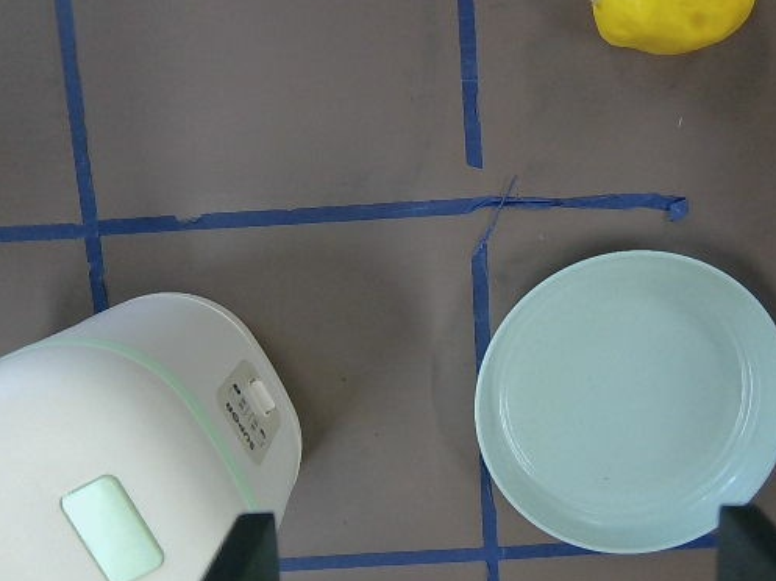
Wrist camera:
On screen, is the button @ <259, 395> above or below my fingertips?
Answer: above
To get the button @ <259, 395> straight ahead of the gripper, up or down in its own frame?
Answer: down
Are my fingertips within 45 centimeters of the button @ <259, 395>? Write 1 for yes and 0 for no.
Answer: 1
